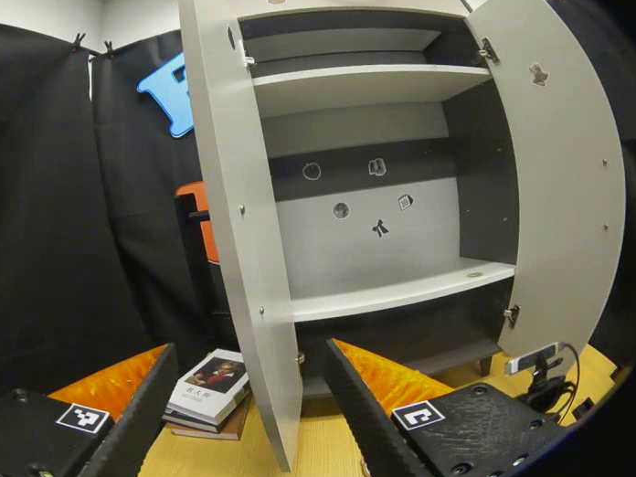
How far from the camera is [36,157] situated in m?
0.51

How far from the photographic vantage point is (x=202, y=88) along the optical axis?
0.17 meters

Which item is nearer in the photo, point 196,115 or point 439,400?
point 439,400

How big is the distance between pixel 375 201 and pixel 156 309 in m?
0.79

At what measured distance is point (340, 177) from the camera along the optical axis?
63.1 cm

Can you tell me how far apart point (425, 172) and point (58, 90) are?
114.3 cm

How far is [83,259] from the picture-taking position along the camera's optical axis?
677 mm

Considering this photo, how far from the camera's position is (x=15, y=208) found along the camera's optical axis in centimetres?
44.7

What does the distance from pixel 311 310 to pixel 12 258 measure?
0.76 m

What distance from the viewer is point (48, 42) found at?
42.7 centimetres

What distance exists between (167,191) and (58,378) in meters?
0.76

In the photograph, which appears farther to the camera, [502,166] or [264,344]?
[502,166]

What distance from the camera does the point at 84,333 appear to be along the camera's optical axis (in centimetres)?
63.3

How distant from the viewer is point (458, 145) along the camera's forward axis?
63.3cm

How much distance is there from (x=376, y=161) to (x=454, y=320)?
0.50m

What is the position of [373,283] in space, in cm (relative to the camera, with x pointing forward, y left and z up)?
(65.8, -12.9, -11.7)

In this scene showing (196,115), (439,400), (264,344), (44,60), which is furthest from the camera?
(44,60)

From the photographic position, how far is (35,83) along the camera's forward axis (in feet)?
1.44

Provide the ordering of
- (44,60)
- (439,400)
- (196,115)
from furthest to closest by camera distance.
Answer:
(44,60) > (196,115) > (439,400)

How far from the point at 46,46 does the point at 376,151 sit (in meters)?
1.14

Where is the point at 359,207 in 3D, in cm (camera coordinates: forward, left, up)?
(65.2, -9.5, 7.6)

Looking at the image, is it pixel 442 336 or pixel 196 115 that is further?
pixel 442 336

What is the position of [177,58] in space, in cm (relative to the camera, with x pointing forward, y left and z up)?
(69.5, 42.1, 66.3)
